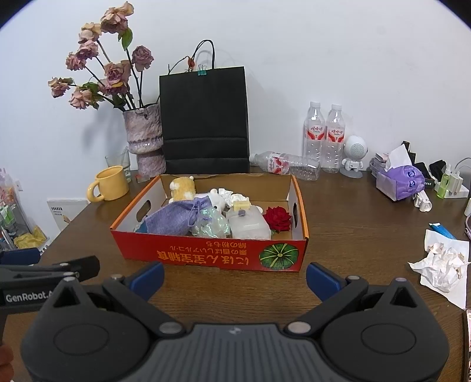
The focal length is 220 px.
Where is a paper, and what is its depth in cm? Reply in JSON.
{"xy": [398, 158], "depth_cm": 48.4}
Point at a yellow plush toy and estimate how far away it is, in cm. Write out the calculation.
Position in the image: (182, 187)
Edges: (170, 190), (195, 187)
Apparent span = sqrt((195 - 170)^2 + (190 - 187)^2) = 25 px
Real span: about 5.4 cm
Distance = focal length * real span / apparent span = 220 * 5.4 / 25 = 47.5 cm
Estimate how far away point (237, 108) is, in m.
0.54
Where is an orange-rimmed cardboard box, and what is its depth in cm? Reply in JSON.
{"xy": [282, 252], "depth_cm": 31.0}
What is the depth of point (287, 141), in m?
0.68
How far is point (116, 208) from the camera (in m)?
0.54
